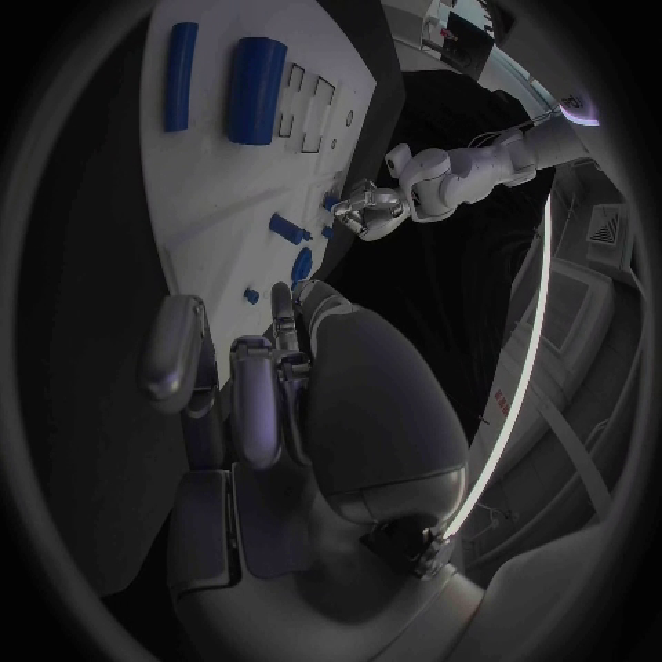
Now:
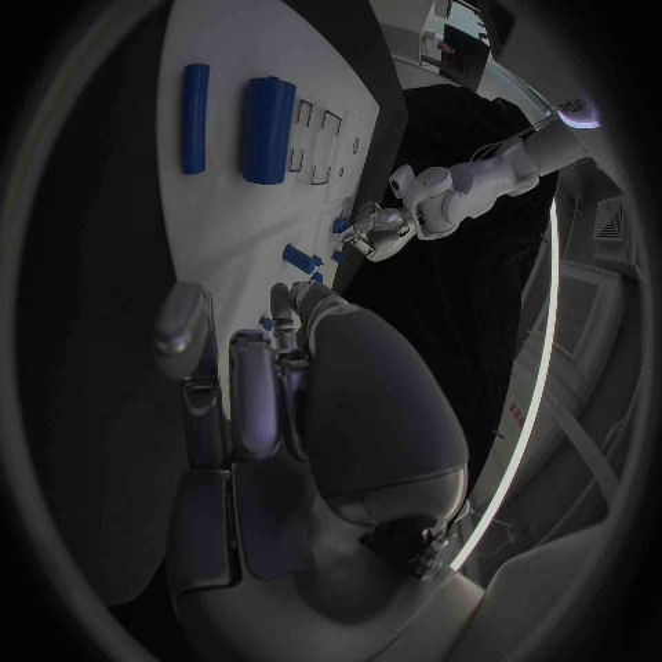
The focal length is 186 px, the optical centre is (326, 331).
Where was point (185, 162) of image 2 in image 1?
[167, 119]
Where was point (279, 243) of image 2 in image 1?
[265, 211]
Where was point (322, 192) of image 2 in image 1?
[312, 162]
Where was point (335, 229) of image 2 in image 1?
[326, 205]
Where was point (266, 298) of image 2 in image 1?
[252, 269]
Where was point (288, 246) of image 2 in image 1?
[275, 215]
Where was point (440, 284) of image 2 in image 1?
[431, 268]
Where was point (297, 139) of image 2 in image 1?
[287, 104]
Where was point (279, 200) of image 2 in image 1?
[266, 167]
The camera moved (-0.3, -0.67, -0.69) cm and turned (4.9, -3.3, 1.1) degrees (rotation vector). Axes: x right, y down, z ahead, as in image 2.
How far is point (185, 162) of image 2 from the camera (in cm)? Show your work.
Match in image 1: (167, 119)
Lens distortion: too large to triangulate
Estimated depth ≈ 7.2 cm
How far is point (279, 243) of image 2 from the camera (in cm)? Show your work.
Match in image 1: (265, 211)
Lens distortion: too large to triangulate
Estimated depth ≈ 18.5 cm
